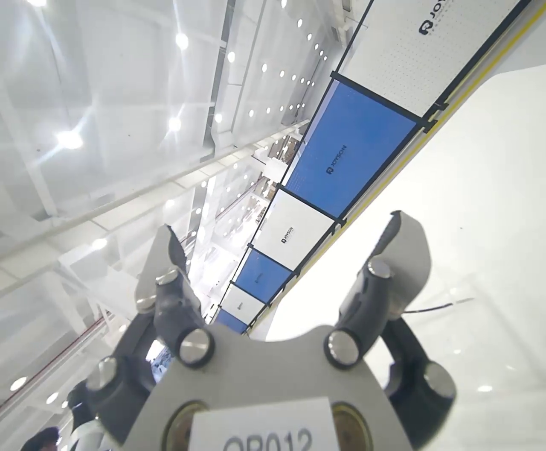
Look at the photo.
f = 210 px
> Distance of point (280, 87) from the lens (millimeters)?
10521 millimeters
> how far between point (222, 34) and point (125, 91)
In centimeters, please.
417 centimeters
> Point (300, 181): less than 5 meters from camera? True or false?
true
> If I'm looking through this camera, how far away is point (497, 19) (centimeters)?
126 centimeters
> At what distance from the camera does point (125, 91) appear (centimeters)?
541 centimeters
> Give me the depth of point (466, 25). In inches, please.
52 inches
